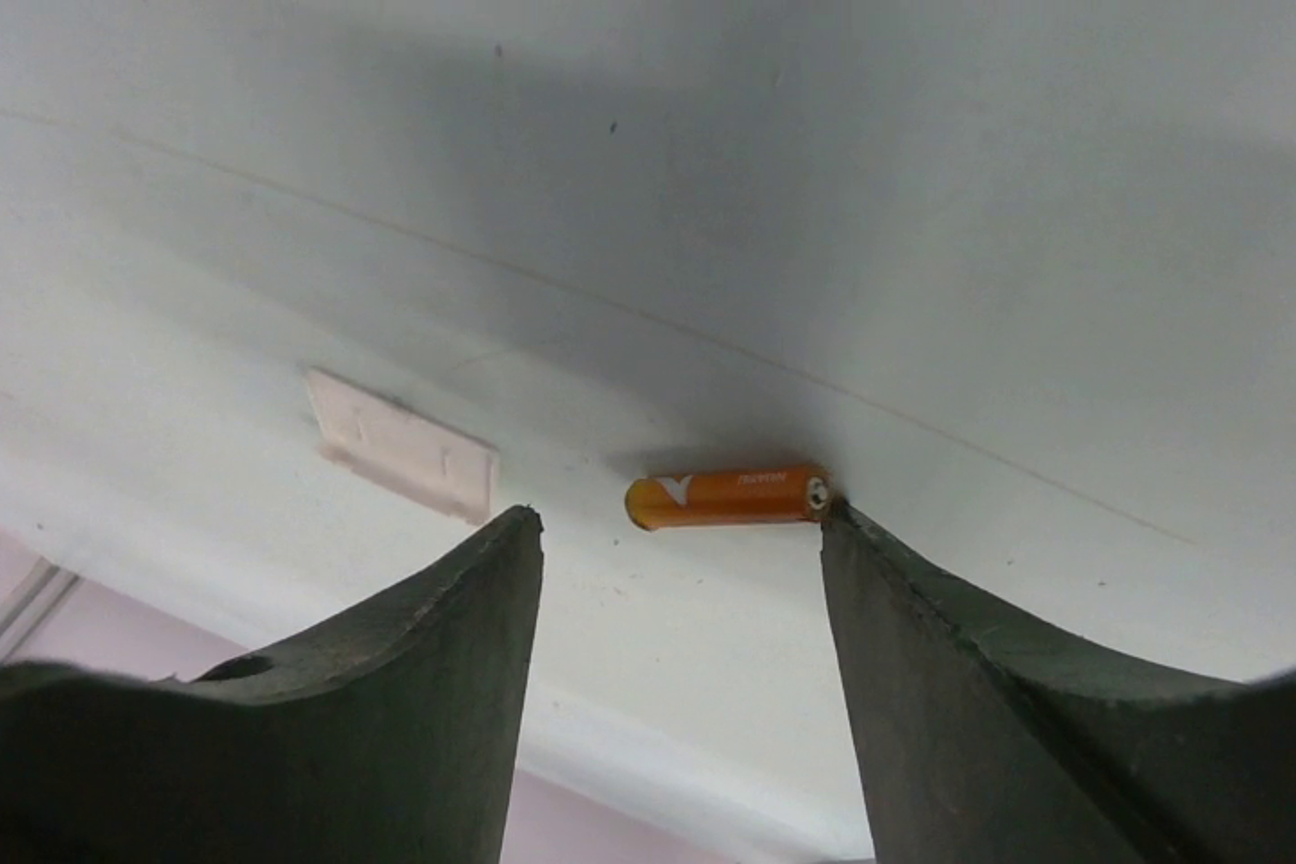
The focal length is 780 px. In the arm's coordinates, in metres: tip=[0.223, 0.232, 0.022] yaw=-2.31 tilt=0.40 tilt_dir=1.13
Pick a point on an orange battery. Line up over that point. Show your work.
Orange battery: pixel (789, 494)
Going straight down, the gripper lands at: (690, 511)
Error right in the image ≈ 0.018 m
Error up in the image ≈ 0.015 m
Image right, in the arm's axes = (cos(yaw), sin(yaw)) = (cos(-2.31), sin(-2.31)) = (-0.674, -0.739)
Image up, in the arm's axes = (-sin(yaw), cos(yaw)) = (0.739, -0.674)
Move = error right × image right + error up × image up = 0.018 × (-0.674, -0.739) + 0.015 × (0.739, -0.674) = (-0.001, -0.023) m
Target = tip + move = (0.223, 0.232) + (-0.001, -0.023) = (0.222, 0.209) m
Distance to move = √((-0.001)² + (-0.023)²) = 0.023 m
Lined up before the move (within 0.02 m)? 0.023 ≥ 0.02, so no
